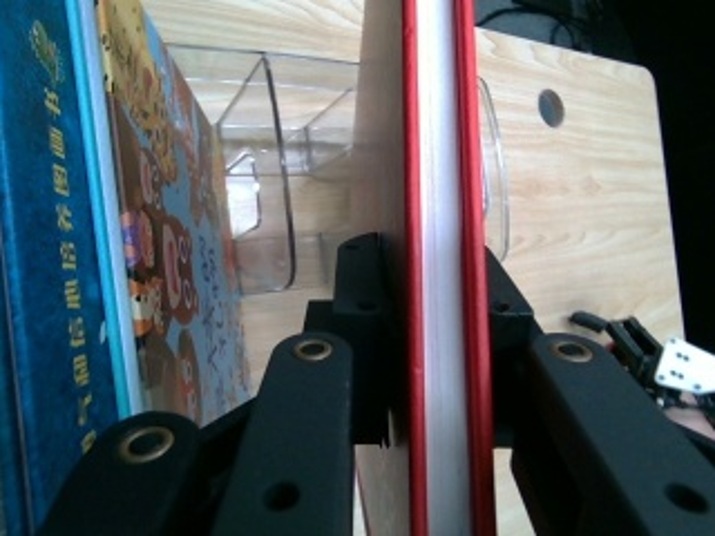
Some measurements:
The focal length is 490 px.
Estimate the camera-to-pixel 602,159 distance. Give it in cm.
about 66.1 centimetres
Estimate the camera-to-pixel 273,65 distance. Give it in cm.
about 31.0 centimetres
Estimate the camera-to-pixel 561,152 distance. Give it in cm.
about 62.0 centimetres
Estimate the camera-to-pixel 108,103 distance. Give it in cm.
about 13.7 centimetres
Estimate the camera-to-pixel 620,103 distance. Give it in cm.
about 69.2 centimetres
